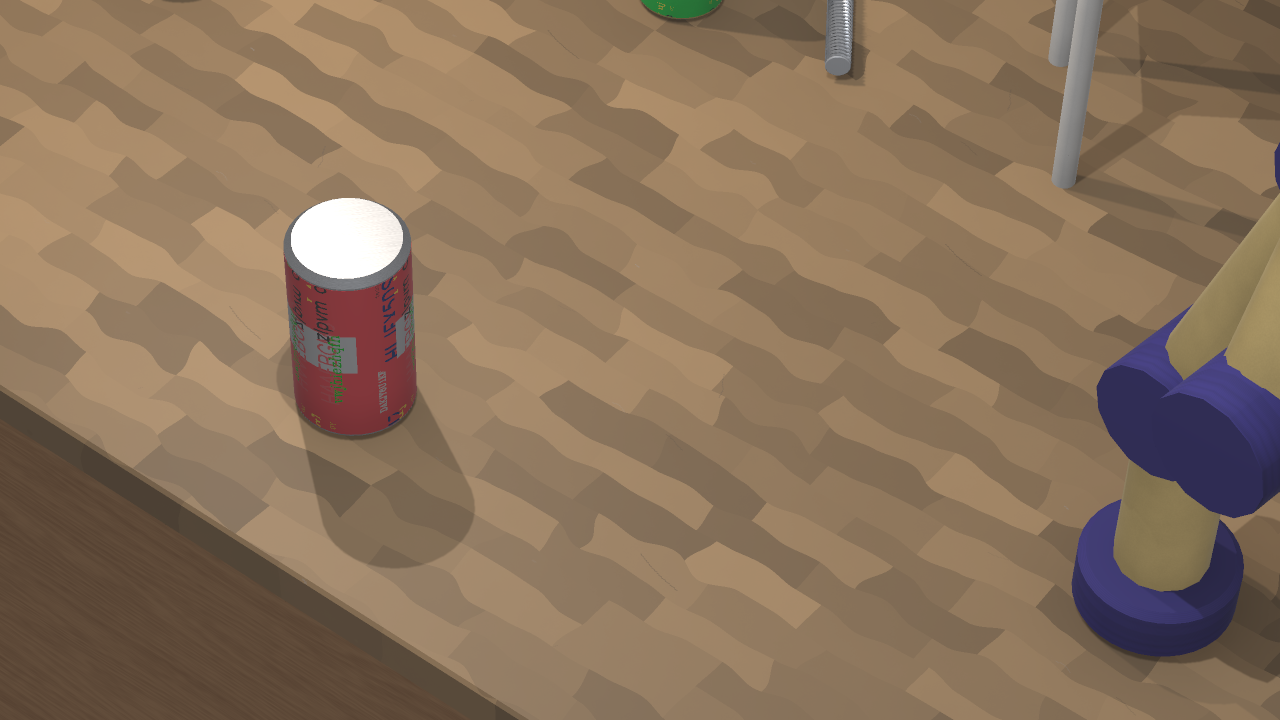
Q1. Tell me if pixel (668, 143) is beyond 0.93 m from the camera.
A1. yes

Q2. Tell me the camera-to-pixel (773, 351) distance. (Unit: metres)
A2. approximately 2.00 m

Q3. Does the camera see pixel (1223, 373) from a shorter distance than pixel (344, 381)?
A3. yes

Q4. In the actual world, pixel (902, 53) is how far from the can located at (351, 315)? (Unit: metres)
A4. approximately 0.45 m

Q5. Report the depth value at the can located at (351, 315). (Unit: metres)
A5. approximately 1.87 m

